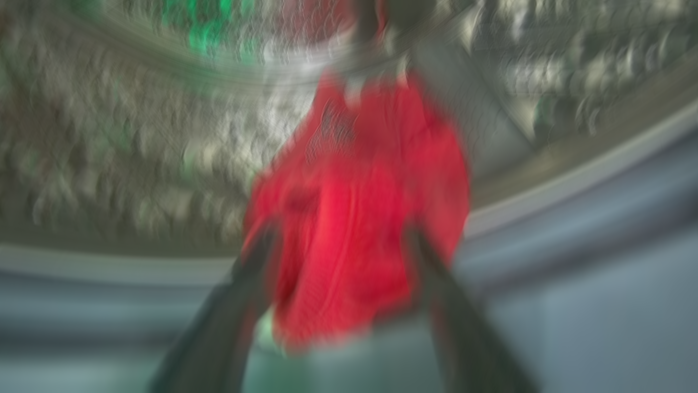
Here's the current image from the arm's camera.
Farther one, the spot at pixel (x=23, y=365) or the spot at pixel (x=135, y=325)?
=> the spot at pixel (x=135, y=325)
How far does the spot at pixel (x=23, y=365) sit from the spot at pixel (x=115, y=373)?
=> approx. 28 millimeters
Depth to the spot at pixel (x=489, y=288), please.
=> approx. 124 millimeters
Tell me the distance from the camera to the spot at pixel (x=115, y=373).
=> approx. 107 millimeters
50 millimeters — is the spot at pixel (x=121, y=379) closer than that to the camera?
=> no
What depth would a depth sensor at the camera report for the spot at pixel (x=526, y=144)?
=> approx. 180 millimeters
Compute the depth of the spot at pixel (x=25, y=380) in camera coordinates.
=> approx. 91 millimeters
